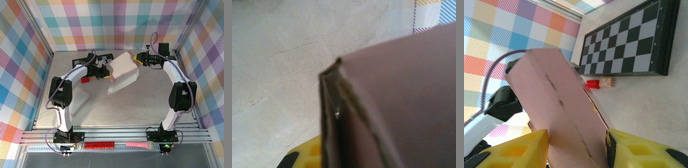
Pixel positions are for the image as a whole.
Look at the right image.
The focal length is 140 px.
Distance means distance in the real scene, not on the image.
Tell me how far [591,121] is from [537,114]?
4.0 centimetres

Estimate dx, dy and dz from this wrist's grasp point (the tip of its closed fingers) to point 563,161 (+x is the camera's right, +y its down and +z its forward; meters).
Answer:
(-0.009, 0.020, 0.004)

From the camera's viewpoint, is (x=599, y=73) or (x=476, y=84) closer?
(x=599, y=73)

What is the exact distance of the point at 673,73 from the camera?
0.284 metres

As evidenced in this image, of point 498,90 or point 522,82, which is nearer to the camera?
point 522,82

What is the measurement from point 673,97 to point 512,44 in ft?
2.411

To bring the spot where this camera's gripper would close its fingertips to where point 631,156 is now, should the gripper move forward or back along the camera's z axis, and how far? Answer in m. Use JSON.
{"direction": "back", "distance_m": 0.033}

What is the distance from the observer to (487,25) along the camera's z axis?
667mm

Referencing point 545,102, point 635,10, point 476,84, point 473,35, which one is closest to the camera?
point 545,102

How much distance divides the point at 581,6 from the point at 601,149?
74.5 centimetres

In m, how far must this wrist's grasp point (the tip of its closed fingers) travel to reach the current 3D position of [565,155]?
0.015

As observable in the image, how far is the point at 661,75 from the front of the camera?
11.95 inches

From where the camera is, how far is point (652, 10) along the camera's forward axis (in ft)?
1.021

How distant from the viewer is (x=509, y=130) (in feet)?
2.664

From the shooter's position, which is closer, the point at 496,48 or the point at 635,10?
the point at 635,10

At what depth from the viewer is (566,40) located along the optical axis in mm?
833

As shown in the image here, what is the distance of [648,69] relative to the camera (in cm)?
29.2

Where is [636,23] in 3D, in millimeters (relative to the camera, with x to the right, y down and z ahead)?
(159, -155, 347)

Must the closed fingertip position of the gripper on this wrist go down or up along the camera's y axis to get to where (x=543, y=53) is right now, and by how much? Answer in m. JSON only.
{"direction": "up", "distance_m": 0.058}

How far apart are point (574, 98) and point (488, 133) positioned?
36.8 cm

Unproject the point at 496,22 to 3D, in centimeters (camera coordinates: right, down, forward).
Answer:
(-38.7, -30.9, 67.9)

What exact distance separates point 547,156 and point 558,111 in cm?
2.9

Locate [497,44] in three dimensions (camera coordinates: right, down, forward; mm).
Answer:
(-394, -207, 701)

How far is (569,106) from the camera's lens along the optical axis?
9.2cm

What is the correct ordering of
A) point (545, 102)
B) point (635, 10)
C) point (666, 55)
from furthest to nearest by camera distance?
point (635, 10) > point (666, 55) > point (545, 102)

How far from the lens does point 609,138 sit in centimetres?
8.2

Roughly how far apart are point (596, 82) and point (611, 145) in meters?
0.424
